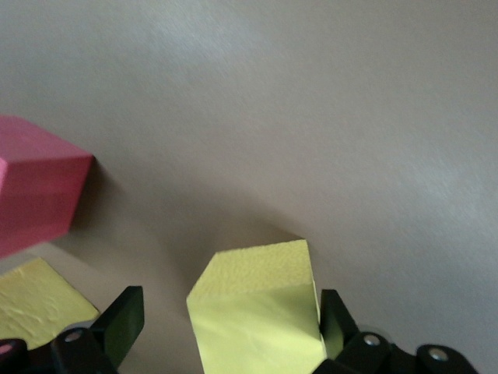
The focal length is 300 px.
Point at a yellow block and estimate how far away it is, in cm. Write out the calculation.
Position in the image: (251, 303)
Endpoints: (192, 323), (316, 304)
Span in the image = √((316 - 192)² + (323 - 304)²) = 125 px
True span ≈ 5.8 cm
Distance from the camera = focal length · true span / span in the image = 300 · 5.8 / 125 = 13.9 cm
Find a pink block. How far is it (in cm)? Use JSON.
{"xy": [43, 169], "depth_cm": 16.1}
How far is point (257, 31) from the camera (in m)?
0.170
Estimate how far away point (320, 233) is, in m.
0.186
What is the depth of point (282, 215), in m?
0.187
